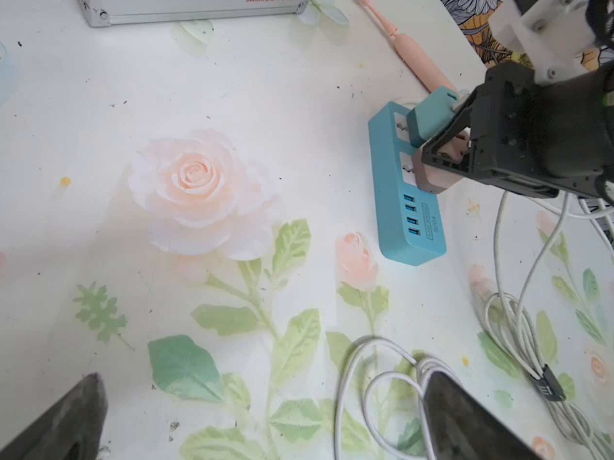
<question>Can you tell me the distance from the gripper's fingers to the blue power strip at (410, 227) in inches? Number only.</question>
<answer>9.1</answer>
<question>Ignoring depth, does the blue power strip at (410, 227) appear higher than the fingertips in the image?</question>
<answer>yes</answer>
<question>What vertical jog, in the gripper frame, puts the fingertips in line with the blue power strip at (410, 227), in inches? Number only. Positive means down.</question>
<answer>2.2</answer>
